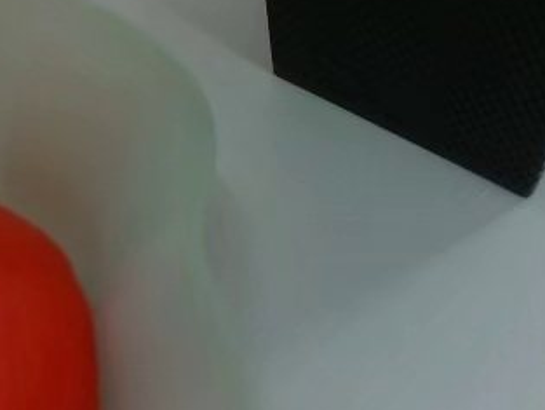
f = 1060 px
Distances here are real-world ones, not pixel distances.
The segment joining pixel (312, 341) and pixel (61, 53) has a length of 0.086 meters.
Pixel (166, 0) appears at a camera distance of 0.280 meters.
The image puts pixel (498, 4) at a depth of 0.194 meters.
Pixel (314, 266) is at a depth of 0.251 meters.
The distance from the camera to pixel (312, 341) comes out to 0.244 meters.
Measured from the camera, pixel (61, 53) is 0.227 meters away.
